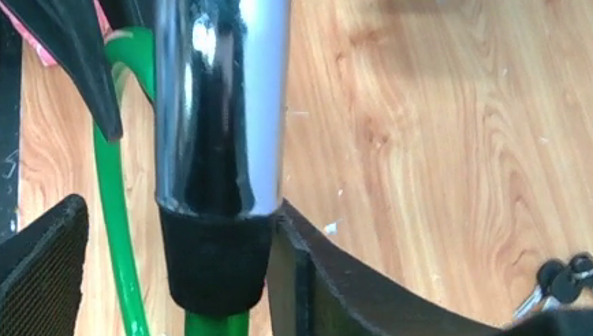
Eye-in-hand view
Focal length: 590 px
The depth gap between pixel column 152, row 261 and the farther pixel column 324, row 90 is 7 cm.
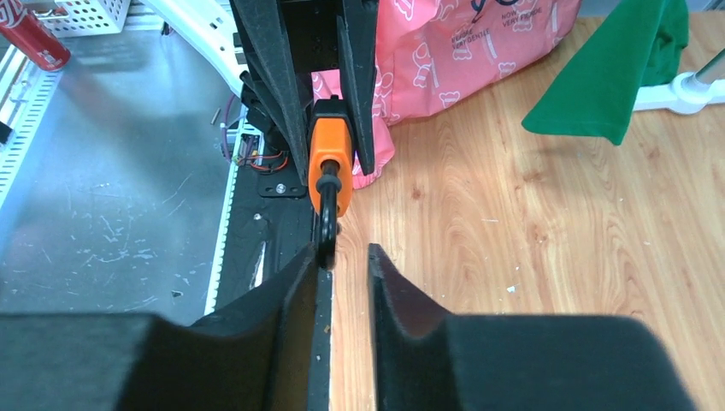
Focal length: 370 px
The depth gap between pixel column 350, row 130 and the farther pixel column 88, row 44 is 50 cm.
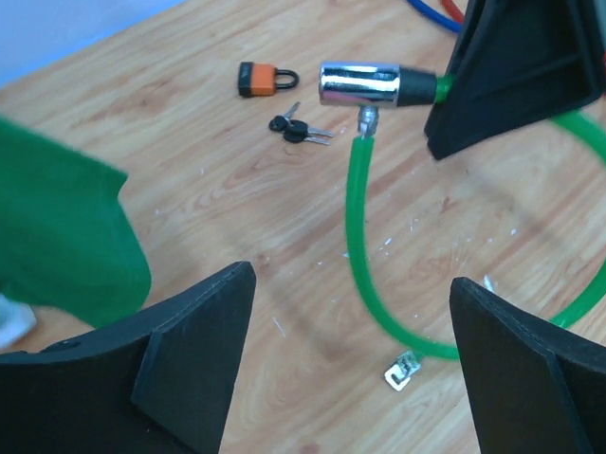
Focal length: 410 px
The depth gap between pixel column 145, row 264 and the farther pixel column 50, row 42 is 28 cm.
